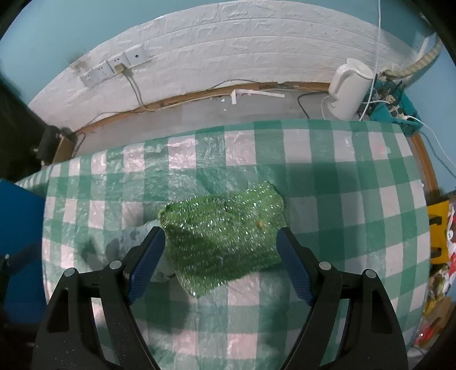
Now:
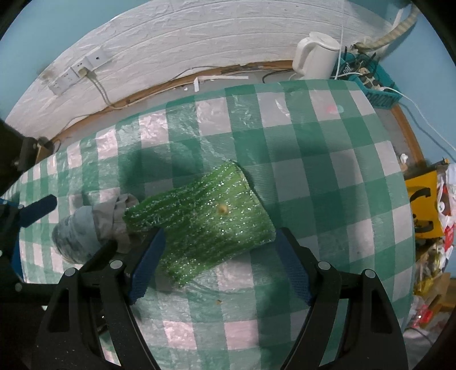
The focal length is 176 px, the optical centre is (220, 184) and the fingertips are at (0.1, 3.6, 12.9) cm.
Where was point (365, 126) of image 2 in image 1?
[404, 166]
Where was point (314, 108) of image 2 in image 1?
[371, 148]
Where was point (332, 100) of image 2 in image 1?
[383, 142]
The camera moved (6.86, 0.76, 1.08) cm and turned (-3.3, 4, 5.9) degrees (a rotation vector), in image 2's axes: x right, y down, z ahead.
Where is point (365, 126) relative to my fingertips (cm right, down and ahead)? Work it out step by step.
Same point in image 1: (404, 166)
Lens distortion: too large to triangulate
Estimated depth ≈ 13.4 cm
Right of the camera ≈ 15.6 cm
Down from the camera ≈ -6.3 cm
From the fingertips = (right, down, depth) - fingertips = (15.6, -6.3, 13.4) - (0.1, 3.6, 12.9) = (15.5, -9.9, 0.5) cm
If I closed now, would that point be between the fingertips? no
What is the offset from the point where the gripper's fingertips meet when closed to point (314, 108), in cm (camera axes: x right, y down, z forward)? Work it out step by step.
Same point in image 1: (371, 148)
Lens distortion: too large to triangulate
Estimated depth ≈ 15.0 cm
Right of the camera ≈ 9.6 cm
Down from the camera ≈ -7.9 cm
From the fingertips = (right, down, depth) - fingertips = (9.6, -7.9, 15.0) - (0.1, 3.6, 12.9) = (9.5, -11.5, 2.1) cm
If I closed now, would that point be between the fingertips? no
